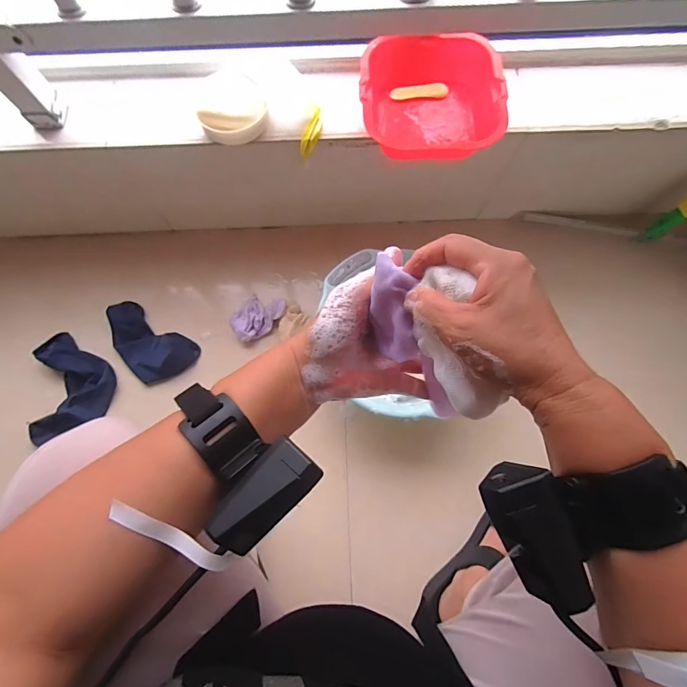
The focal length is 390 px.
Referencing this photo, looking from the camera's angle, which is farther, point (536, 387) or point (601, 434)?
point (536, 387)

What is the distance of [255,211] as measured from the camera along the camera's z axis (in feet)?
2.513

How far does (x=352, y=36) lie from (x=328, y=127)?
0.374 feet

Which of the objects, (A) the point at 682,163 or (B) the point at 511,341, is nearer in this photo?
(B) the point at 511,341

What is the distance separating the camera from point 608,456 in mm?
186

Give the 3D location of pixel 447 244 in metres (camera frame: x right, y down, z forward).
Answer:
(0.067, -0.064, 0.248)

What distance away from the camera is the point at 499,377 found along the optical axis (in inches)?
8.53

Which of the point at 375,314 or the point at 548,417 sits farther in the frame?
the point at 375,314

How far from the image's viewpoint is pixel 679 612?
6.76 inches

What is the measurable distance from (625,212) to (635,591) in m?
0.770

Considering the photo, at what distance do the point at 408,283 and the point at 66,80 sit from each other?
2.000ft

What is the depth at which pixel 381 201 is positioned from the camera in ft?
2.578

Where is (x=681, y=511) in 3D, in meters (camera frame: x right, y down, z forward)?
(0.153, 0.076, 0.174)

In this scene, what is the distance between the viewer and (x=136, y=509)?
21.9 centimetres

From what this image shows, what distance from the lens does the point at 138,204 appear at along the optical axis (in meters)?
0.727

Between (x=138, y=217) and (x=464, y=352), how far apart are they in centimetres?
76.8

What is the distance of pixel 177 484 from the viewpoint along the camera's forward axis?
0.755 feet

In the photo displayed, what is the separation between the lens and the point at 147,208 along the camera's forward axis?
0.740 meters

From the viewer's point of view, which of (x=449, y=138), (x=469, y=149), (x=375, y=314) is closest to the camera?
(x=375, y=314)

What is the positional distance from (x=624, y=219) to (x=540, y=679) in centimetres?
77.6

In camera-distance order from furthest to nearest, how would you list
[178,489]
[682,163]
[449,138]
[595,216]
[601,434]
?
1. [595,216]
2. [682,163]
3. [449,138]
4. [178,489]
5. [601,434]

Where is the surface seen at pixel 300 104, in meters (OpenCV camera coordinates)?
(-0.064, -0.358, 0.578)

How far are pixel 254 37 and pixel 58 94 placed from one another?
0.293m
